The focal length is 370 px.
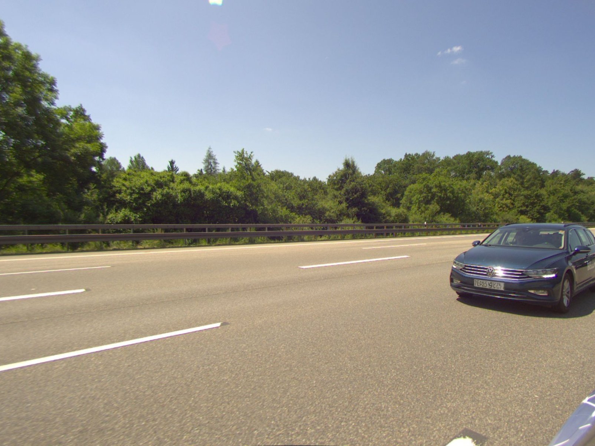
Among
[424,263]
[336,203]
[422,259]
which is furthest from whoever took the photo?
[336,203]

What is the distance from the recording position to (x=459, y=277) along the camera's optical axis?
7.14 meters

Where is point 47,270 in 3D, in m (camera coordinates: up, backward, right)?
(-1.25, -10.26, -6.92)

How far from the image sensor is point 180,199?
76.9 ft

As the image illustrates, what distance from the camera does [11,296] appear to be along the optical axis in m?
6.86

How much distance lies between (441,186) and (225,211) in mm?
34988

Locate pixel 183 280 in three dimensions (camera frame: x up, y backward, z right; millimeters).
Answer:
(-1303, -8761, -2683)

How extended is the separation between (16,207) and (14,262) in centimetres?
984

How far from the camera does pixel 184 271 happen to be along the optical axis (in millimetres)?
10187

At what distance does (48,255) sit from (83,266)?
4420 mm

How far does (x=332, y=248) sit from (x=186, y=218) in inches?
438

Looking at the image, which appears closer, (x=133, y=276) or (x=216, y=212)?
(x=133, y=276)

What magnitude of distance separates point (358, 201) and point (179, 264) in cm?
2745

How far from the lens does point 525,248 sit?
6550 millimetres

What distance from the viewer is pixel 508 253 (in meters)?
6.44

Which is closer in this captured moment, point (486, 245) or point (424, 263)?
point (486, 245)

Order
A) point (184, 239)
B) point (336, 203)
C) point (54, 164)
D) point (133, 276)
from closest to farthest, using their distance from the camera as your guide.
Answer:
point (133, 276) < point (184, 239) < point (54, 164) < point (336, 203)

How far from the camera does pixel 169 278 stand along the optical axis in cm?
903

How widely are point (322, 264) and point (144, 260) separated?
242 inches

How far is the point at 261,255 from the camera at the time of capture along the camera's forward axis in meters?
14.4

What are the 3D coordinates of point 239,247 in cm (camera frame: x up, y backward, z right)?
(-118, -1834, -286)

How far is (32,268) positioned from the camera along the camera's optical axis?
1048cm
